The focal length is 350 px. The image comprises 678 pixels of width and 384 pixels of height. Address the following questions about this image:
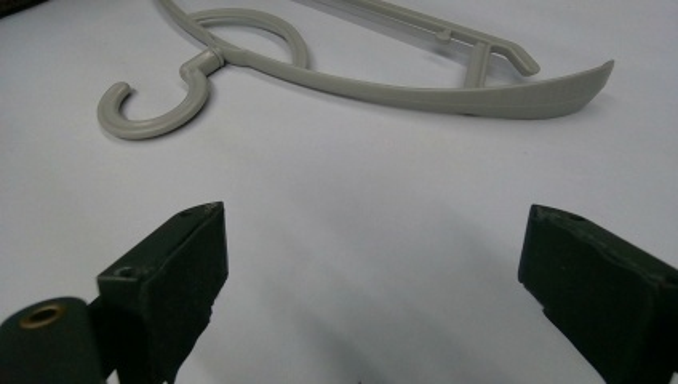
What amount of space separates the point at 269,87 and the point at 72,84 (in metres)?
0.133

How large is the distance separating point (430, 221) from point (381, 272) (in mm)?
33

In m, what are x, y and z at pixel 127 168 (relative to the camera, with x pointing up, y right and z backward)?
(0.012, -0.110, -0.180)

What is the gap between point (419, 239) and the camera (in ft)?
0.489

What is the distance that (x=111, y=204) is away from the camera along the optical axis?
167 mm

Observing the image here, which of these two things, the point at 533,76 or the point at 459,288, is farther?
the point at 533,76

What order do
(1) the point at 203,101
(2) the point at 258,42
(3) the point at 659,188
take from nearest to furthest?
1. (3) the point at 659,188
2. (1) the point at 203,101
3. (2) the point at 258,42

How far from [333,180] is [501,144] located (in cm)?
8.9

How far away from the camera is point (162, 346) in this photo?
0.063 m

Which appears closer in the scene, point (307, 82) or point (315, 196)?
point (315, 196)

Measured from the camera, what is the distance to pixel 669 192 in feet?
0.515

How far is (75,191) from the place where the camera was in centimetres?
17.3

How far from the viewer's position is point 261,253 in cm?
14.8

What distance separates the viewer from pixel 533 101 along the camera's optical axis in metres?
0.180

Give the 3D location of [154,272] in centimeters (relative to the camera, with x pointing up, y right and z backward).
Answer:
(-1.4, -3.3, -6.1)

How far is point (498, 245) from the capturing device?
0.145 meters

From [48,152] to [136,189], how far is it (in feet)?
0.216

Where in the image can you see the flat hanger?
(416,93)
